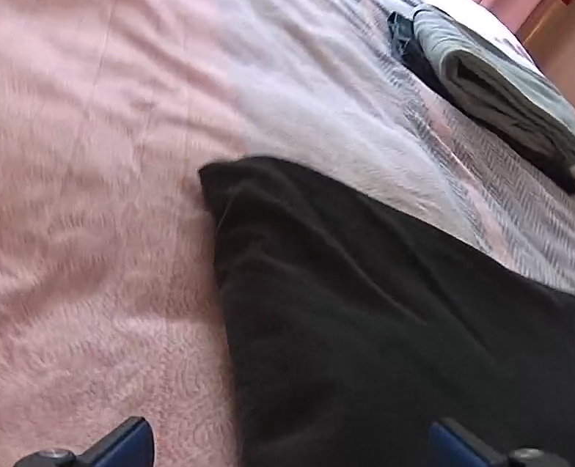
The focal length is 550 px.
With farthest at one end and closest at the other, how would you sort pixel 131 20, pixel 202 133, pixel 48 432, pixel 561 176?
pixel 561 176 > pixel 131 20 > pixel 202 133 > pixel 48 432

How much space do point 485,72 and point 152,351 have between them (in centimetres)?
58.5

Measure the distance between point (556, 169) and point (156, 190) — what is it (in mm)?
617

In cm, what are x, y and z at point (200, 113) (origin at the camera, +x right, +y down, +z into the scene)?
(-6.1, -8.5, 37.6)

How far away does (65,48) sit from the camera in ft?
1.180

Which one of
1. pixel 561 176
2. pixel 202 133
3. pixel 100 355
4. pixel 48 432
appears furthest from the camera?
pixel 561 176

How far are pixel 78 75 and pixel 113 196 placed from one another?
0.112 m

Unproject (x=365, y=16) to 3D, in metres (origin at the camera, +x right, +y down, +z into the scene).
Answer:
(0.117, -0.334, 0.784)

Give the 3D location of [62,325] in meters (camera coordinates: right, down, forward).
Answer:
(-0.099, 0.039, 0.224)

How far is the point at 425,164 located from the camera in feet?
1.598

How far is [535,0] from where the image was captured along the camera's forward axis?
1.882m

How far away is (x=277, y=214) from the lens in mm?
278

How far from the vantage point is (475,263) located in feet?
1.027

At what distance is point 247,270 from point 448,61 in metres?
0.512

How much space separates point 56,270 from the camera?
239 millimetres

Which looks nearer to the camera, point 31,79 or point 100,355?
point 100,355

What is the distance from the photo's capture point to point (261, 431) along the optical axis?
0.215 m

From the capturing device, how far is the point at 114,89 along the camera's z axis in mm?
349

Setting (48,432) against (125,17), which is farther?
(125,17)

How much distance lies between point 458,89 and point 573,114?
28.4cm

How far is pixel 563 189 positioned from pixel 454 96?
0.713 feet

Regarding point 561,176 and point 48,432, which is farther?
point 561,176

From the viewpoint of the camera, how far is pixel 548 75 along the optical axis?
214.3 cm
